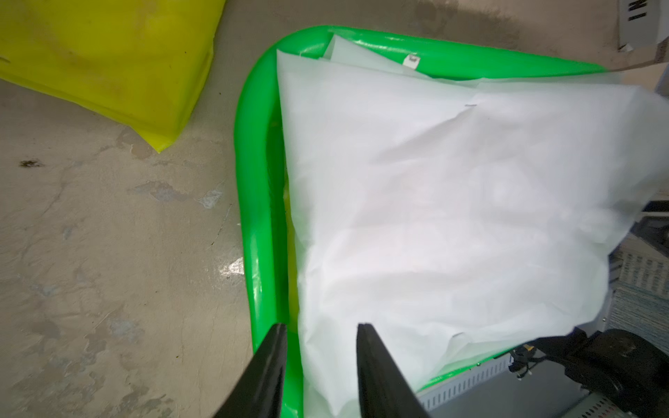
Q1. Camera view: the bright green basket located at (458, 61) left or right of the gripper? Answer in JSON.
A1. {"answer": "right"}

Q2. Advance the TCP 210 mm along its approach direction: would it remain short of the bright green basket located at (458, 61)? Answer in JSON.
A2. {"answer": false}

